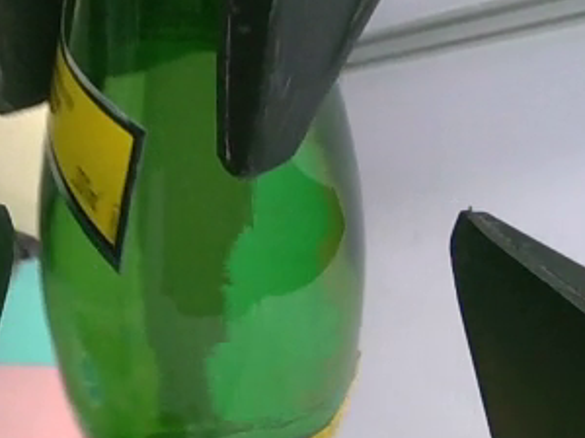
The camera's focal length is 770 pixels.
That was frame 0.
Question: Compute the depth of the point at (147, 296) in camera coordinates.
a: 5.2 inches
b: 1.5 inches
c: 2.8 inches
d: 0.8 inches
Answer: a: 5.2 inches

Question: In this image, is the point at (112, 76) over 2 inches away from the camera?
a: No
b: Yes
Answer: b: Yes

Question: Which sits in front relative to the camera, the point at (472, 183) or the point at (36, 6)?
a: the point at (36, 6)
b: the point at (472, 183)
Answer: a: the point at (36, 6)

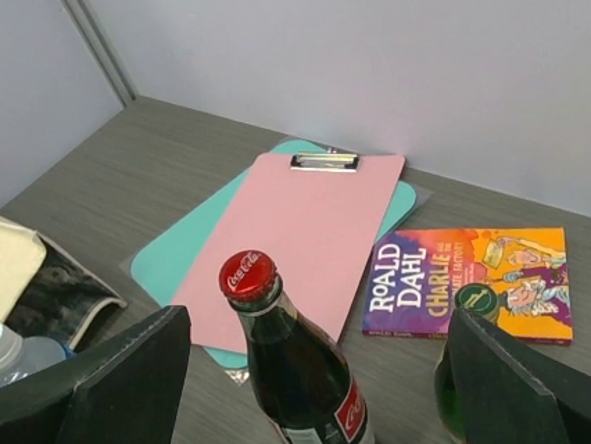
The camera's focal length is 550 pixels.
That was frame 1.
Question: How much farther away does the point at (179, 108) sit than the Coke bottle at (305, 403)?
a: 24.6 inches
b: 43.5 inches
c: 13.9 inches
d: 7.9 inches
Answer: a: 24.6 inches

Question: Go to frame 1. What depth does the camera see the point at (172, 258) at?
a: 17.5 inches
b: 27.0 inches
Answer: b: 27.0 inches

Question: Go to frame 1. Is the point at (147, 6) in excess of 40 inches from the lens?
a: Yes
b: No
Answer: b: No

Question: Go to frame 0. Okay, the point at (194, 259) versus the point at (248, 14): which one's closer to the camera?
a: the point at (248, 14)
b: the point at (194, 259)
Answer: a: the point at (248, 14)

